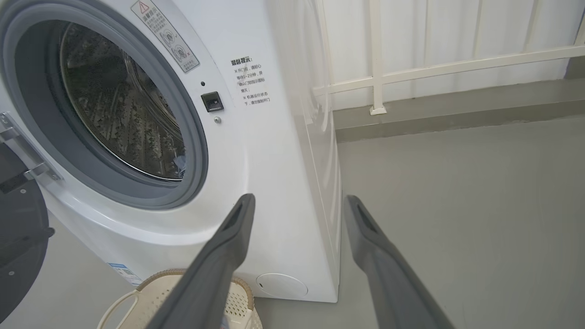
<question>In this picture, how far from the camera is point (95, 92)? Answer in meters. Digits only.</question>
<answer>0.465</answer>
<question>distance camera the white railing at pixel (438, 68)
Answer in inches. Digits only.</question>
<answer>31.0</answer>
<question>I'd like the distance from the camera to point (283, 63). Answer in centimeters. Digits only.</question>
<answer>20.4</answer>
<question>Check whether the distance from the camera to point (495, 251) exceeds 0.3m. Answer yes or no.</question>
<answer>yes</answer>
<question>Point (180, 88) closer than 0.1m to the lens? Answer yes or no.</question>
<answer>no</answer>
